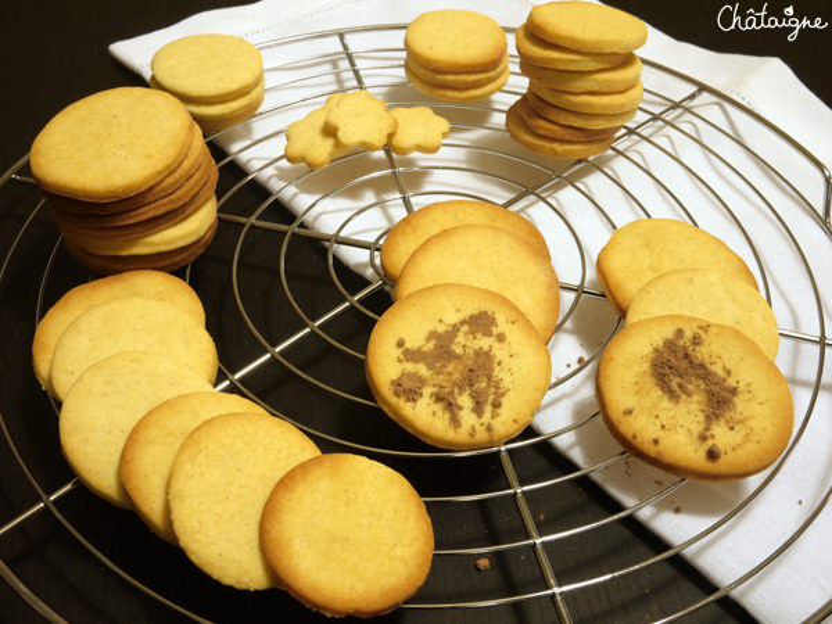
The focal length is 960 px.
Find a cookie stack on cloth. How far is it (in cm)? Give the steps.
Position in the image: (128, 180)
Opposite edges: (71, 104), (190, 261)
Size in the image = √((190 − 71)² + (261 − 104)²) = 197 px
Actual size ≈ 7.2 cm
Distance from the camera = focal length × actual size / size in the image = 960 × 7.2 / 197 = 35.1 cm
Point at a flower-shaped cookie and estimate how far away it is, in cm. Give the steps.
Position in the image: (418, 131)
Opposite edges: (390, 136), (449, 126)
Size in the image = √((449 − 390)² + (136 − 126)²) = 60 px
Actual size ≈ 2.5 cm
Distance from the camera = focal length × actual size / size in the image = 960 × 2.5 / 60 = 40.0 cm
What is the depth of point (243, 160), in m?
0.42
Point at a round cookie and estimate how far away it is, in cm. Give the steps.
Position in the image: (694, 398)
Opposite edges: (601, 358), (788, 440)
Size in the image = √((788 − 601)² + (440 − 358)²) = 204 px
Actual size ≈ 6.6 cm
Distance from the camera = focal length × actual size / size in the image = 960 × 6.6 / 204 = 31.1 cm
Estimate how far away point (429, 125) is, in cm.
40.7
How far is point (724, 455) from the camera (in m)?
0.30
